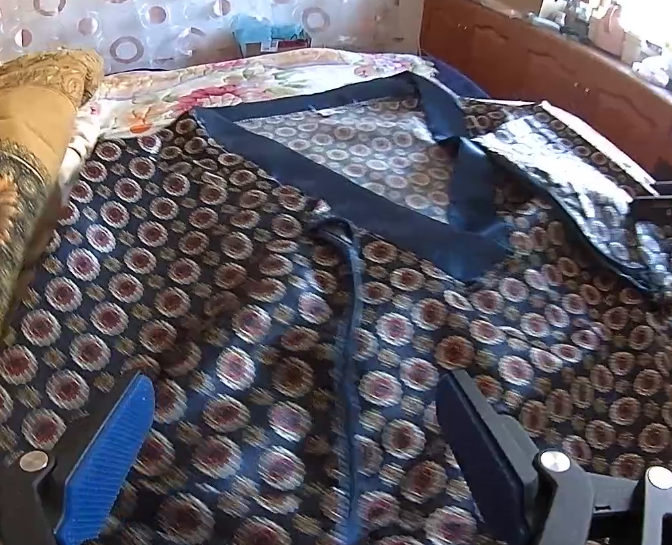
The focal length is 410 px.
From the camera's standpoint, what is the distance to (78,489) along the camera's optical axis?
0.058 metres

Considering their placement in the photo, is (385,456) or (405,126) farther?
(405,126)

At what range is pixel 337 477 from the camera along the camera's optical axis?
12.6 centimetres

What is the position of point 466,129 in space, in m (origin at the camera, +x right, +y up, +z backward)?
(0.113, 0.120, -0.326)

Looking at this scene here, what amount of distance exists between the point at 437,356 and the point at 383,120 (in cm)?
22.2

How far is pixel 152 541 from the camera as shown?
0.092 m

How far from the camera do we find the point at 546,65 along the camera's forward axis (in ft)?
4.197

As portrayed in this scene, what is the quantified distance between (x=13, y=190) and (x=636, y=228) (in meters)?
0.378

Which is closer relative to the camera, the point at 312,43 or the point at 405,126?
the point at 405,126

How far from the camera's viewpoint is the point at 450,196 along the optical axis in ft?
0.858

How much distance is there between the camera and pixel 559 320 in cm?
19.0

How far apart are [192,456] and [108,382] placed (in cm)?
5.0

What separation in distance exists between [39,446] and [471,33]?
2.007 m

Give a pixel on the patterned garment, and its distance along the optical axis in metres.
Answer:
[291, 330], 0.167 metres

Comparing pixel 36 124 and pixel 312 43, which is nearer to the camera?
pixel 36 124

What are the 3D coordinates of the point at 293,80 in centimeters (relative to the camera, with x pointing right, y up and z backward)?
(-11.0, 53.5, -105.6)

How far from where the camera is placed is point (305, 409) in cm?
14.5

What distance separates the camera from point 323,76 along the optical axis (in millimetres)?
1095
